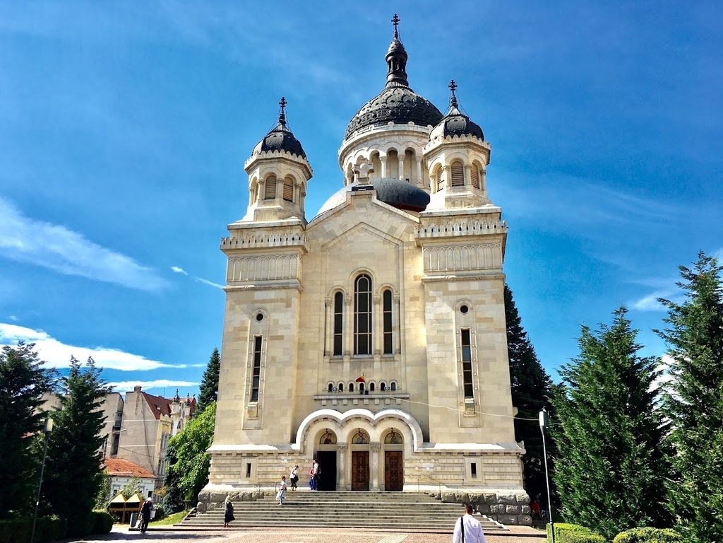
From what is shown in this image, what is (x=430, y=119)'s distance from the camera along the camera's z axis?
43094mm

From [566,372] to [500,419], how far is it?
392 cm

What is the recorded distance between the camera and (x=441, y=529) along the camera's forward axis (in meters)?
20.7

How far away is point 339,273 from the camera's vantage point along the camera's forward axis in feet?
96.0

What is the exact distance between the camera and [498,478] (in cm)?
2383

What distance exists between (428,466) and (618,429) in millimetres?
9826

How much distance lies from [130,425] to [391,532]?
144ft

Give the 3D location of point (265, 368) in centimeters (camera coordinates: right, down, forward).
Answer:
(-429, 435, 2709)

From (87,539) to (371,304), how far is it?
14.7 m

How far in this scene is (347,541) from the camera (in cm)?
1730

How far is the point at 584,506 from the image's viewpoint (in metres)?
16.8

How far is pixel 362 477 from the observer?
2567 centimetres

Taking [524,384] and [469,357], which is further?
[524,384]

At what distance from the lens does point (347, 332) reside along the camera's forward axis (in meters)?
28.1

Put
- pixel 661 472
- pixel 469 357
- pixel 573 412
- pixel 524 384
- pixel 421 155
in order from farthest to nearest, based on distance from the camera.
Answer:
pixel 421 155 → pixel 524 384 → pixel 469 357 → pixel 573 412 → pixel 661 472

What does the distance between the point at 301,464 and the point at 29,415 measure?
35.1 ft

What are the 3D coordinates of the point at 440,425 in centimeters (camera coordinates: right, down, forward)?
(328, 634, 2497)

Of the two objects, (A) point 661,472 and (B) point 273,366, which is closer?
(A) point 661,472

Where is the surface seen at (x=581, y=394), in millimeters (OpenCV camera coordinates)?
(6624, 3711, 18203)

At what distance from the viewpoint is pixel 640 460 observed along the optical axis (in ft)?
51.2

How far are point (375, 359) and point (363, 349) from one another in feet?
3.21

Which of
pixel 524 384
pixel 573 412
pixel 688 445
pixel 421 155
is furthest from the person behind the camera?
pixel 421 155

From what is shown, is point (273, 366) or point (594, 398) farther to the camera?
point (273, 366)
